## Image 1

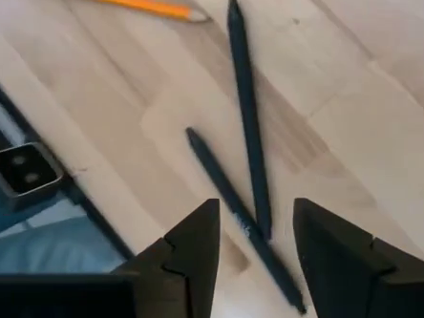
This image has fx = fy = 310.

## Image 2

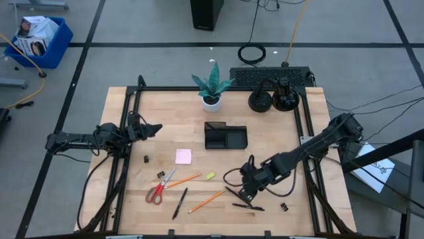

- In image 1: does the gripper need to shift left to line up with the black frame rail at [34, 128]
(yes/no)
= yes
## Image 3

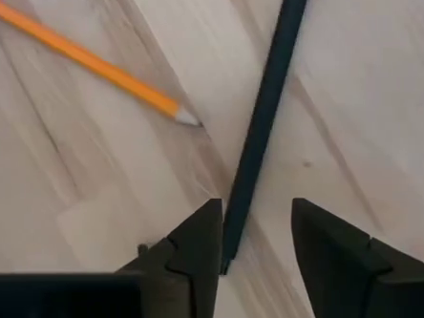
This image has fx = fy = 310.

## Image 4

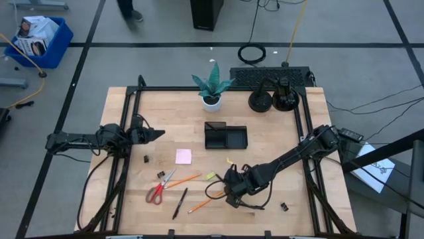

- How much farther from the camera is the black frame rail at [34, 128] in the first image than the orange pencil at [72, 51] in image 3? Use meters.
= 0.130
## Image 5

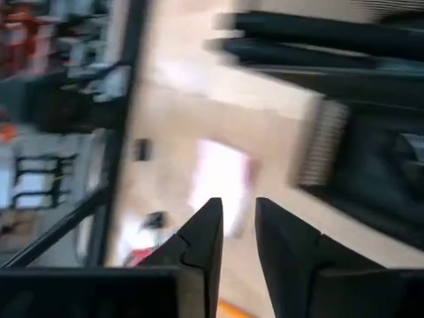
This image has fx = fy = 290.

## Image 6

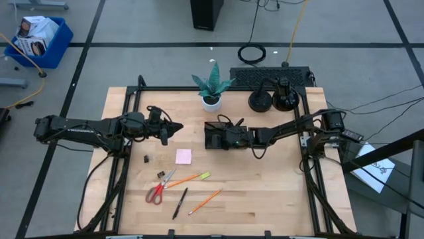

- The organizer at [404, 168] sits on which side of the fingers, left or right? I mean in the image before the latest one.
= right
